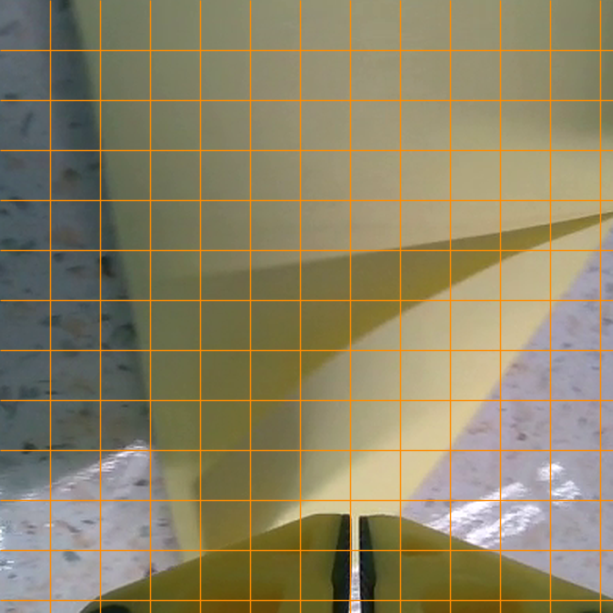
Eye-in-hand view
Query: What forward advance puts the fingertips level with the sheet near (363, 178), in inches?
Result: 1.8 inches
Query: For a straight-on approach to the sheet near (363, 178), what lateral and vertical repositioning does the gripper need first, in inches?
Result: Right: 0.0 inches / up: 1.7 inches
